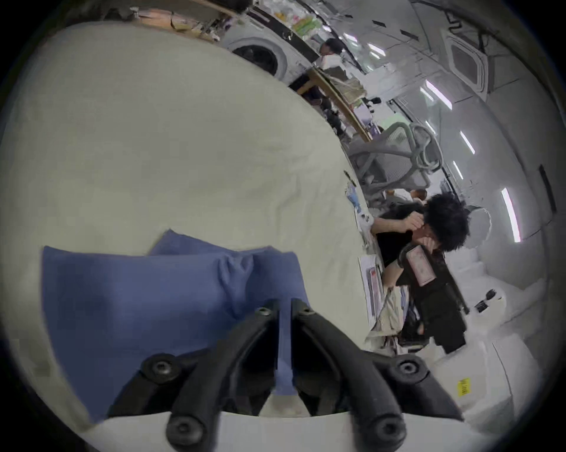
Query: Please report the distance between the lens and the point at column 180, row 234.
A: 9.2 cm B: 14.6 cm C: 23.0 cm
Result: B: 14.6 cm
Query: Would the point at column 236, row 117 be more than 44 cm from the camera in this shot?
A: No B: Yes
Result: A: No
Query: Camera distance of the point at column 318, row 261?
A: 93.1 cm B: 30.3 cm C: 53.1 cm D: 17.3 cm
Result: B: 30.3 cm
Query: Depth to the point at column 283, row 92, please.
A: 89.8 cm B: 58.3 cm
Result: B: 58.3 cm
